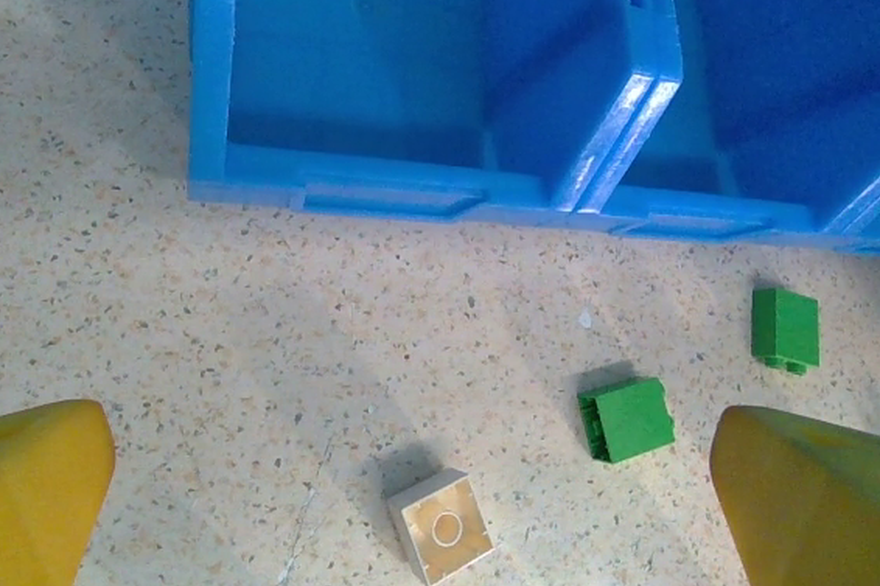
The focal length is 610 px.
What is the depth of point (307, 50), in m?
0.288
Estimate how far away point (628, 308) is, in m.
0.316
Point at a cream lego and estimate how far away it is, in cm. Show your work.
Location: (439, 527)
Opposite edges: (404, 543), (479, 510)
Apparent size = √((479 - 404)² + (543 - 510)²) = 82 px
Actual size ≈ 3.3 cm
Distance = focal length × actual size / apparent size = 610 × 3.3 / 82 = 24.5 cm
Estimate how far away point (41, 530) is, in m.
0.077
